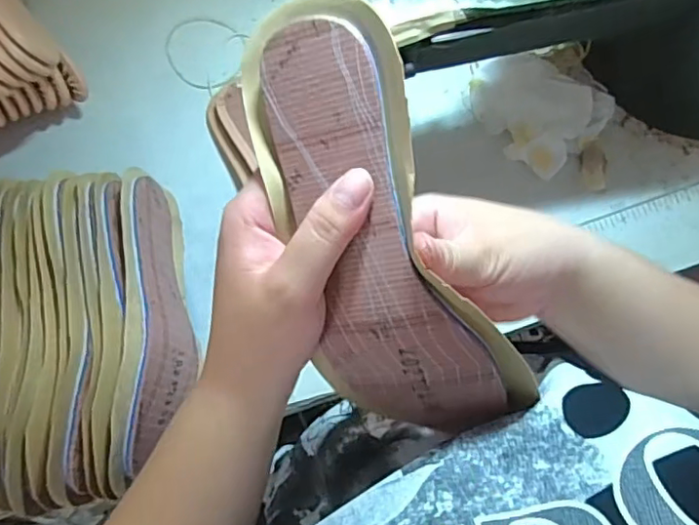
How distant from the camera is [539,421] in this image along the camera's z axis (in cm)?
27.4

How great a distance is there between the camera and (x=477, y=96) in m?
0.496

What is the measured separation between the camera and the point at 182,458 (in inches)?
11.51

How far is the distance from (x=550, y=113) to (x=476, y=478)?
330mm

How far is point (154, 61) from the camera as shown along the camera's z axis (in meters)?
0.525

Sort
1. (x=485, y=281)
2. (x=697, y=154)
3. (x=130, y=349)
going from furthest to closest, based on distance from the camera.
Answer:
(x=697, y=154)
(x=130, y=349)
(x=485, y=281)

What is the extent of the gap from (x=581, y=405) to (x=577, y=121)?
29.5 centimetres

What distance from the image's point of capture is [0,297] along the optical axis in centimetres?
42.2

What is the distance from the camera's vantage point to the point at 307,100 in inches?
9.77

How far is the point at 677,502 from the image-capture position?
0.217 meters

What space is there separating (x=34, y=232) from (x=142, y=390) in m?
0.146

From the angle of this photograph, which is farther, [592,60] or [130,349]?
[592,60]

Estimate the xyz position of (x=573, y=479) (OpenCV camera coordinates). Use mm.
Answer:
(95, 91, 250)

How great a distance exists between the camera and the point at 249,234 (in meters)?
0.265

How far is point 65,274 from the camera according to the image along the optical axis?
42.6cm

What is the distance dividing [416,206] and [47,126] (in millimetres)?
383

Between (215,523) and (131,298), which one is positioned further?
(131,298)

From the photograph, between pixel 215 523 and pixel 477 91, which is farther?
pixel 477 91

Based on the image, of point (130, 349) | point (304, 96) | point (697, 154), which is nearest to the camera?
point (304, 96)

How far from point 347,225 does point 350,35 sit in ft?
0.259

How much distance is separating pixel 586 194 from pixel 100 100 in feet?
1.432

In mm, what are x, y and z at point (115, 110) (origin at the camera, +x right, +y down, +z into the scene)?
(-209, -138, 521)

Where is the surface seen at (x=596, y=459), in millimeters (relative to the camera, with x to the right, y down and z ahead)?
(105, 82, 249)
